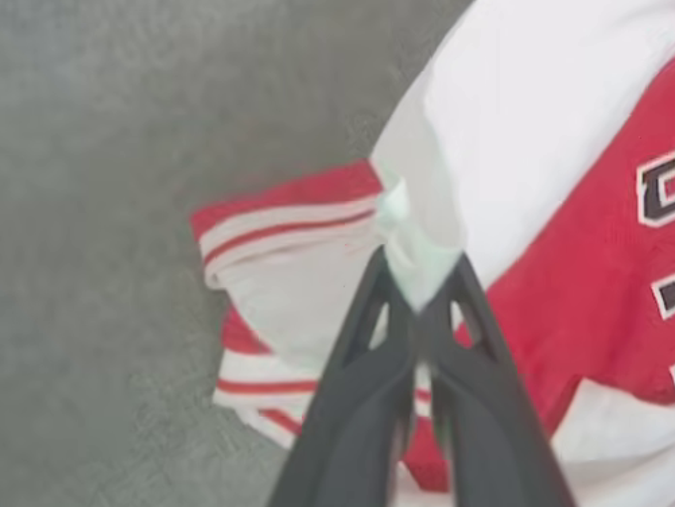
Operator: Less than 10 centimetres between the lens and point (x=112, y=407)? (Y/N)
Robot: N
Operator: What distance separates point (x=216, y=37) from the camera? Measure in centimeters. Just the number.
Robot: 22.3
Operator: Compute the depth of point (x=402, y=69) in camera coordinates. Measure in centimeters. Just the number.
Robot: 22.7
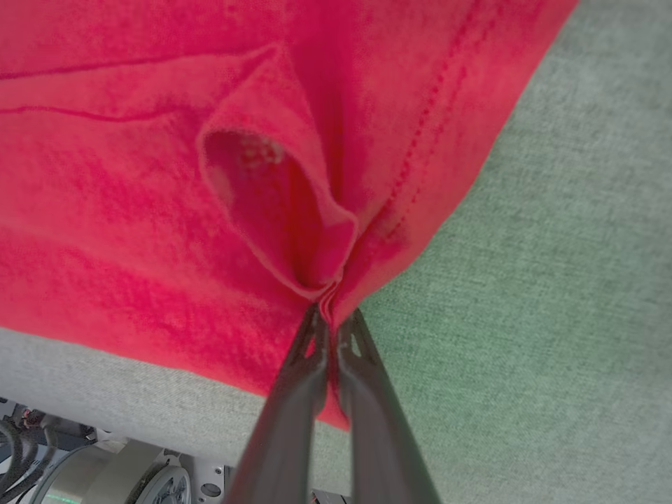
Operator: Less than 14 centimetres between the lens and point (x=267, y=287)? (Y/N)
Robot: Y
Operator: What distance separates point (x=178, y=100) from the camera? Measure in centimeters. Just the number.
Robot: 8.1
Operator: Compute the depth of point (x=550, y=78) in camera coordinates. Measure in centimeters. Just the number.
Robot: 7.2
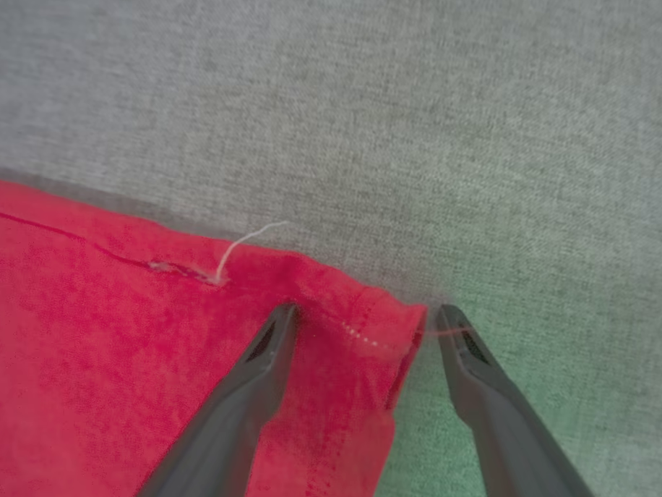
Operator: Less than 5 centimetres between the lens and point (x=291, y=164)? (Y/N)
Robot: N
Operator: What distance separates point (x=641, y=109) from the camera? Measure in centimeters. Just the number.
Robot: 9.8
Operator: Compute the depth of point (x=149, y=370) in camera coordinates. Measure in centimeters. Just the number.
Robot: 10.2
